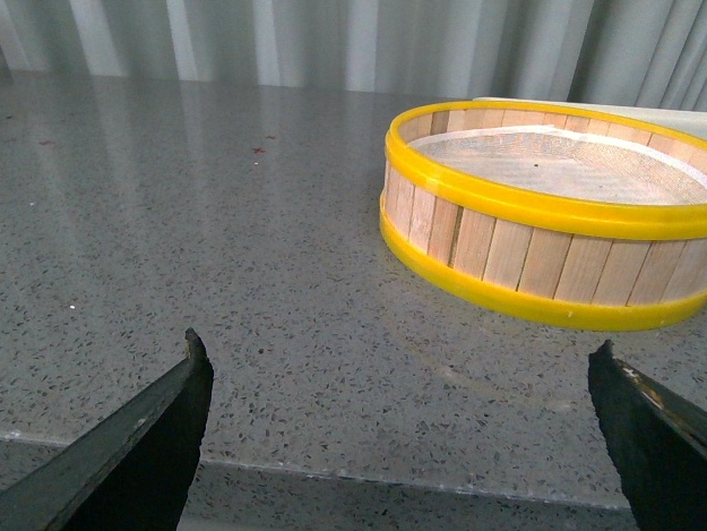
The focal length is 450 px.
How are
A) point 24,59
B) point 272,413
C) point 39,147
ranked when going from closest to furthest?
point 272,413 → point 39,147 → point 24,59

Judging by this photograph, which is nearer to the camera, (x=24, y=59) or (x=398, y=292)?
(x=398, y=292)

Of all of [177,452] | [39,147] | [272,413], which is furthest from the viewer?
[39,147]

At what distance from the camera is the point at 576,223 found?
0.202 m

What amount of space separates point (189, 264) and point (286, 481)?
0.502ft

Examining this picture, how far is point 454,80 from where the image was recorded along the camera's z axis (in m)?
0.736

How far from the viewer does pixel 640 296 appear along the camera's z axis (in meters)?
0.220

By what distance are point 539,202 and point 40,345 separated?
237 mm

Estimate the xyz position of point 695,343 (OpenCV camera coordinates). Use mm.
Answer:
(173, 39, 224)

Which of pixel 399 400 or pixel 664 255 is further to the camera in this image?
pixel 664 255

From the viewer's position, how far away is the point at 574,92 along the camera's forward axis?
74.8 cm

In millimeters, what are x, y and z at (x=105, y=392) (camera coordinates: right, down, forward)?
(-101, 52, 182)

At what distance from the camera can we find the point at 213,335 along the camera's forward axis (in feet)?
0.701

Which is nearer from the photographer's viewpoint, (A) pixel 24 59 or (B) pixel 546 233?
(B) pixel 546 233

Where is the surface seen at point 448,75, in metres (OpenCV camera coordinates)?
(0.155, -0.310, 0.737)

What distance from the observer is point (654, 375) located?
0.667 ft

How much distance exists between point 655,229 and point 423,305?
0.113 meters

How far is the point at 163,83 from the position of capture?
78.4cm

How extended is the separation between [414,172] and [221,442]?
0.536 feet

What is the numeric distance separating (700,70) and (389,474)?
2.719 ft

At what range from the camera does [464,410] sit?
18.1cm

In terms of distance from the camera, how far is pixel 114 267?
0.261m

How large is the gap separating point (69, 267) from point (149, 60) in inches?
25.75
